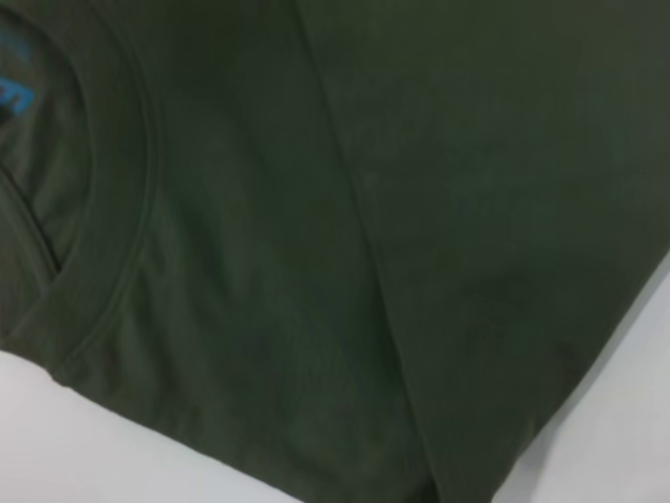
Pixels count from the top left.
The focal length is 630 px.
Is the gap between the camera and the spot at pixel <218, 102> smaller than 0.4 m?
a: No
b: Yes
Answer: b
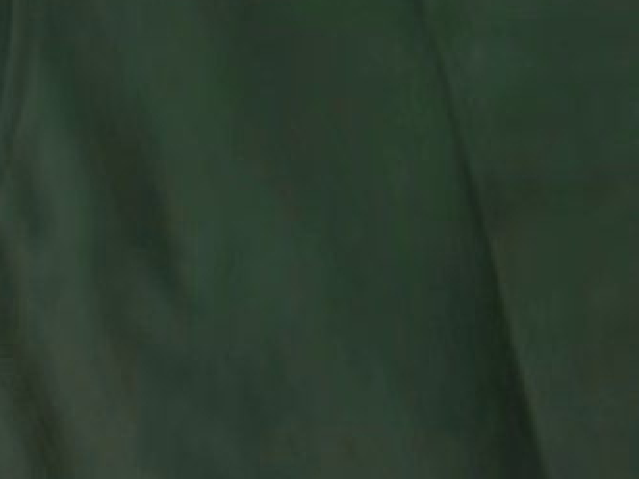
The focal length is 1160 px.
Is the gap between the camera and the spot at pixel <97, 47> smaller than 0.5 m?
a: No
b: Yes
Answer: b
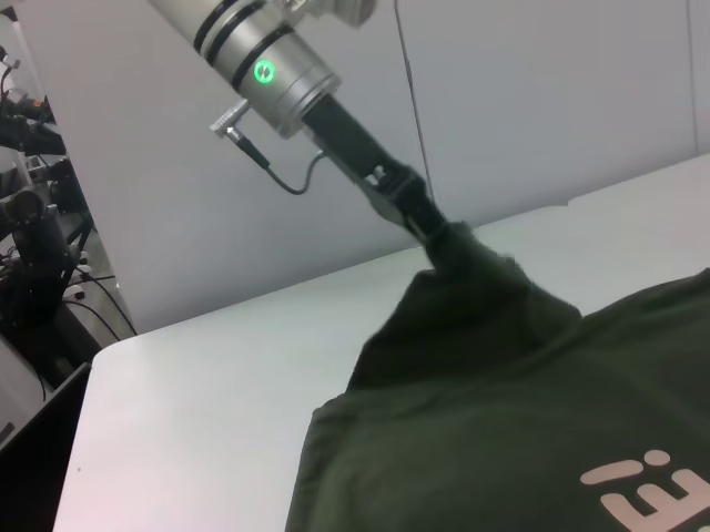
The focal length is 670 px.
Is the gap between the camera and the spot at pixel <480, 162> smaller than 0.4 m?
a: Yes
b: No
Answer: b
